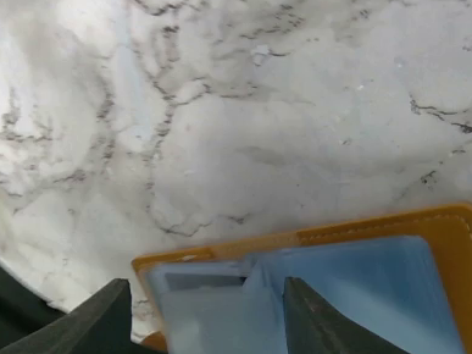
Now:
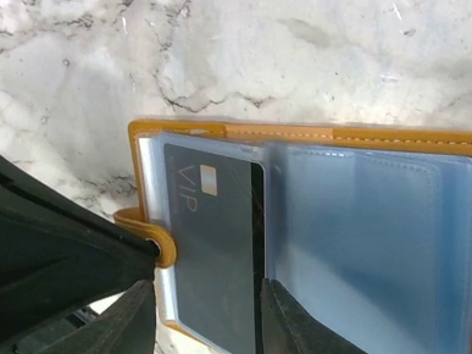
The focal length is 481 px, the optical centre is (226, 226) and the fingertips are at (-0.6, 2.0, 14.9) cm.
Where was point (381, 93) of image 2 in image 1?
[340, 195]
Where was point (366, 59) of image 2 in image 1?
[319, 169]
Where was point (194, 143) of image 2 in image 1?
[189, 268]
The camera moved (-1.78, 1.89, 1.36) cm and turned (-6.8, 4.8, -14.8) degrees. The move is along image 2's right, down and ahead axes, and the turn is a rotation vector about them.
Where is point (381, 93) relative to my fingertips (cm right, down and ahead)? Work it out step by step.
In image 1: (340, 195)
Lens distortion: small
Without the rotation = (340, 195) rotated by (6.8, -4.8, 14.8) degrees = (311, 164)
Disparity in y = 164 - 93 = 71 px
Pixels from centre = 164 - 226 = -62 px
Depth = (focal length × move down - pixels from centre × move ahead) / disparity = (481 × 1.89 - (-62) × 1.36) / 71 = (909.09 - (-84.32)) / 71 = 993.41 / 71 = 14.0 cm
Right of the camera = (x - centre x) × depth / focal length = (381 - 226) × 14.0 / 481 = 4.5 cm
Down from the camera = (y - centre y) × depth / focal length = (93 - 226) × 14.0 / 481 = -3.9 cm
Offset = (right, down, depth) - fingertips = (4.5, -3.9, 14.0) - (-0.6, 2.0, 14.9) = (5.1, -5.9, -0.9) cm
Between the fingers? no
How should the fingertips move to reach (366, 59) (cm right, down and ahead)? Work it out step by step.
In image 1: (319, 169)
Lens distortion: small
Without the rotation = (319, 169) rotated by (6.8, -4.8, 14.8) degrees = (298, 133)
Disparity in y = 133 - 59 = 74 px
Pixels from centre = 133 - 226 = -93 px
Depth = (focal length × move down - pixels from centre × move ahead) / disparity = (481 × 1.89 - (-93) × 1.36) / 74 = (909.09 - (-126.48)) / 74 = 1035.57 / 74 = 14.0 cm
Right of the camera = (x - centre x) × depth / focal length = (366 - 226) × 14.0 / 481 = 4.1 cm
Down from the camera = (y - centre y) × depth / focal length = (59 - 226) × 14.0 / 481 = -4.9 cm
Offset = (right, down, depth) - fingertips = (4.1, -4.9, 14.0) - (-0.6, 2.0, 14.9) = (4.7, -6.9, -0.9) cm
Between the fingers? no
